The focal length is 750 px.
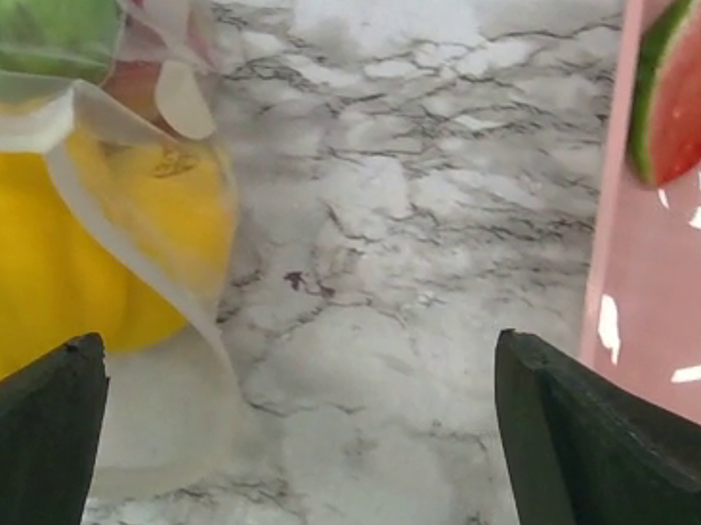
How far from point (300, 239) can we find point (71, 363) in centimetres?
22.9

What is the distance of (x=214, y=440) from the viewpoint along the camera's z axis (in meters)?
0.350

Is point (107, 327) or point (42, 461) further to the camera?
point (107, 327)

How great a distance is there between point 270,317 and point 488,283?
10.2cm

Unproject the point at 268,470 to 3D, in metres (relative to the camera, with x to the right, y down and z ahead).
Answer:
(-0.038, 0.095, 0.343)

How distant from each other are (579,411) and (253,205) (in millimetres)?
275

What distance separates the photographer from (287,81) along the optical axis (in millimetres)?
366

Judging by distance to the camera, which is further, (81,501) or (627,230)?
(627,230)

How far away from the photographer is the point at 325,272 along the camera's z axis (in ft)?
1.148

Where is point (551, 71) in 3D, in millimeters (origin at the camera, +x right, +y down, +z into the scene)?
(91, -87, 341)

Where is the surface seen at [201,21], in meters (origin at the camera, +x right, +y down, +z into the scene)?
(-0.074, -0.119, 0.366)

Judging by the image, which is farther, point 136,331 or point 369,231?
point 369,231

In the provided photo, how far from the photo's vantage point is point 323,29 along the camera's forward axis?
1.201ft

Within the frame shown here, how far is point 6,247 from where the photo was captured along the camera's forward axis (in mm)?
212

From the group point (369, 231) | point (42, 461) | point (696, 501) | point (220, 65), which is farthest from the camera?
point (220, 65)

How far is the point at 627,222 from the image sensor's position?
0.324 meters

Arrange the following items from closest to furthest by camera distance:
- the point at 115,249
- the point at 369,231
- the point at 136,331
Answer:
the point at 115,249 < the point at 136,331 < the point at 369,231

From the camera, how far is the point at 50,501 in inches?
4.60

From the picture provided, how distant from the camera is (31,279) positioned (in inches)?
8.54

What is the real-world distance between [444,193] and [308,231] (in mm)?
66

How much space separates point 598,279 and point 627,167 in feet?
0.336

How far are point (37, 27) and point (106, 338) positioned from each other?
10.2cm

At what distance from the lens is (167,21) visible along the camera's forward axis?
32.2 centimetres
